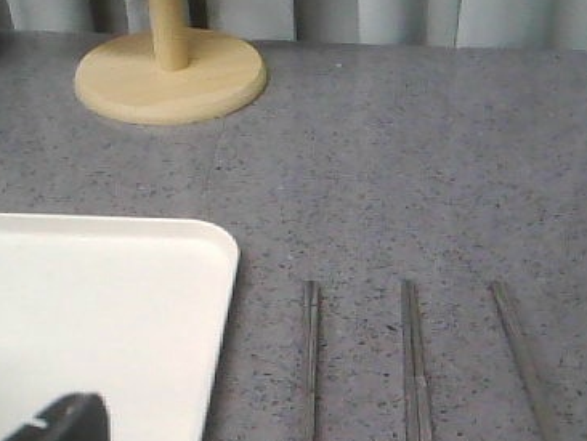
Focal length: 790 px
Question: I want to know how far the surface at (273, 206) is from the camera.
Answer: Around 508 millimeters.

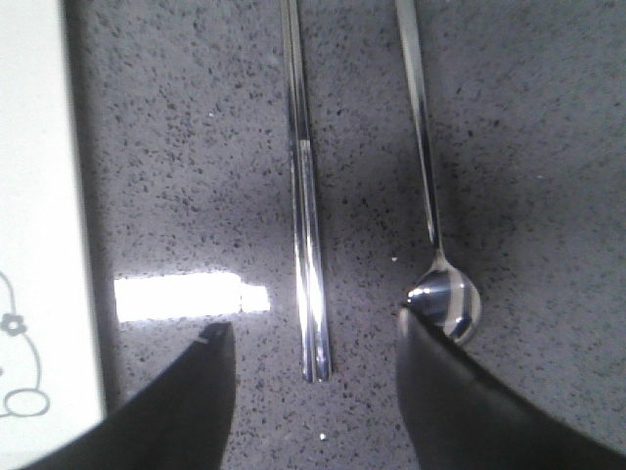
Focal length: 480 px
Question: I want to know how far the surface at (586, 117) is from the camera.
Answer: Around 230 millimeters.

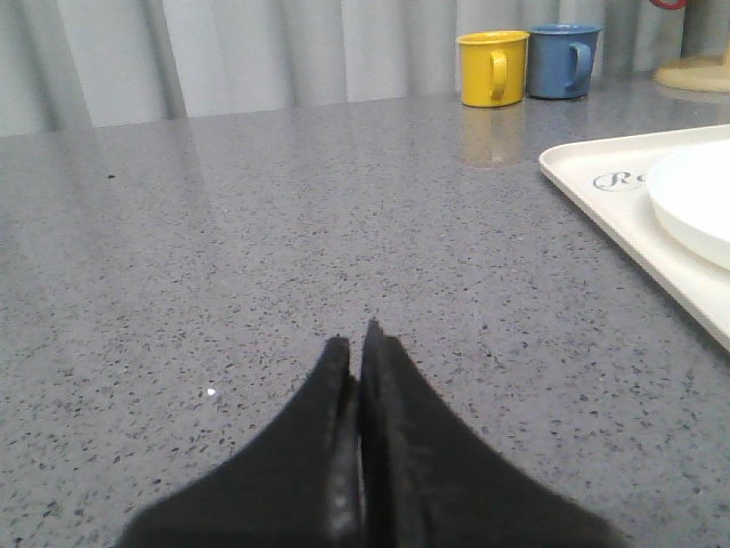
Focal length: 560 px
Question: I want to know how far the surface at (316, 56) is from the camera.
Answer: Around 694 millimeters.

